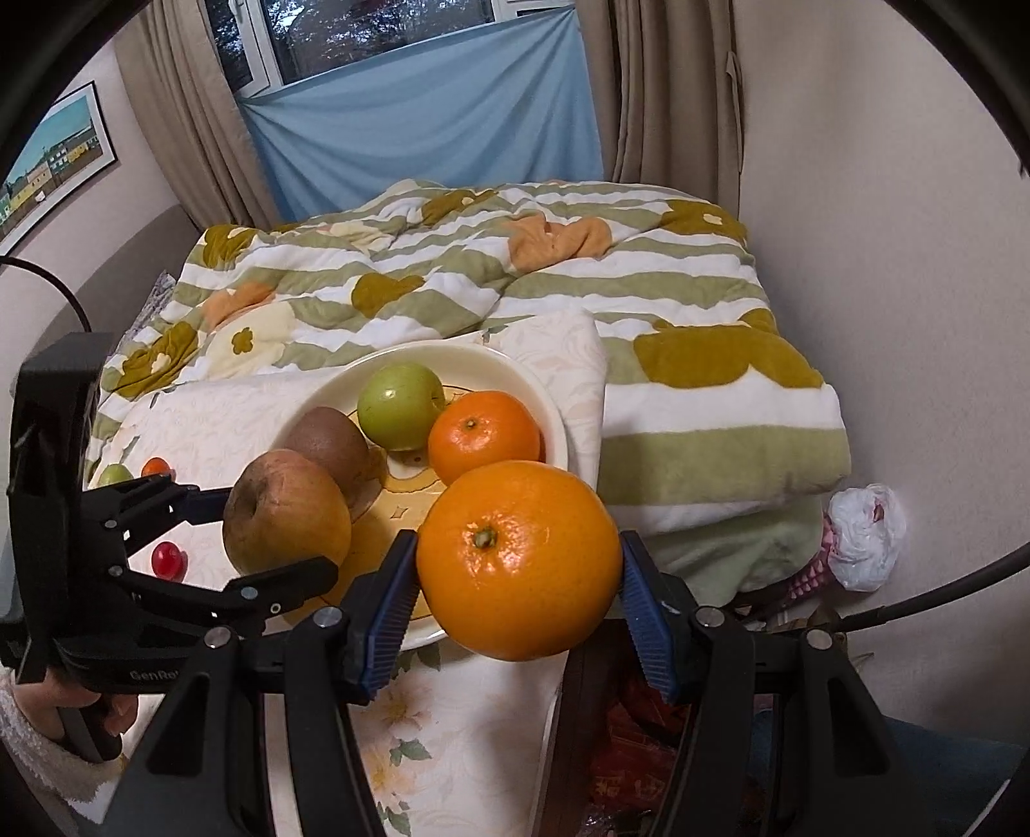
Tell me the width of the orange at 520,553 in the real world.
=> 2 inches
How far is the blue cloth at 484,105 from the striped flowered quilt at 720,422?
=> 52 inches
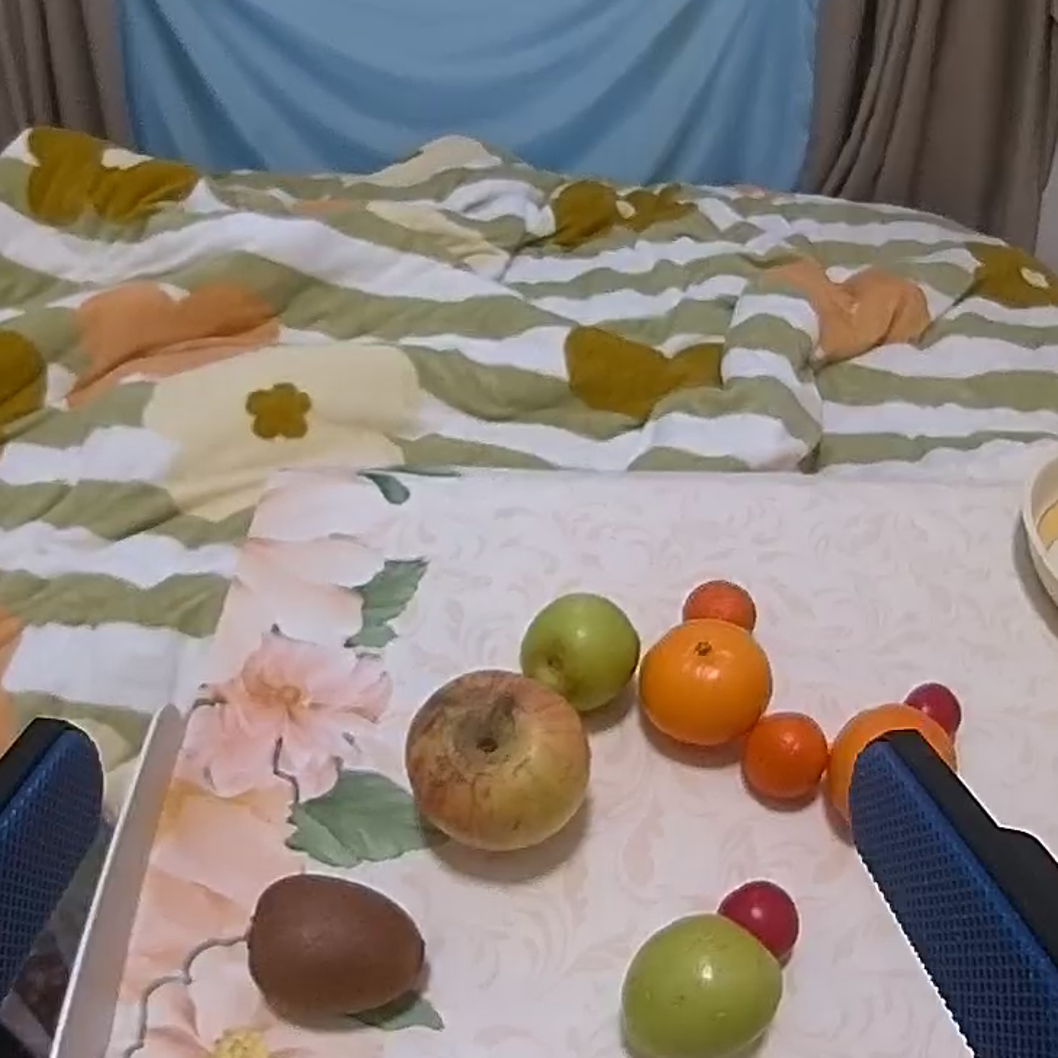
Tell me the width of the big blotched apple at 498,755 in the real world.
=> 3 inches
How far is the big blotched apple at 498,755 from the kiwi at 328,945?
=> 4 inches
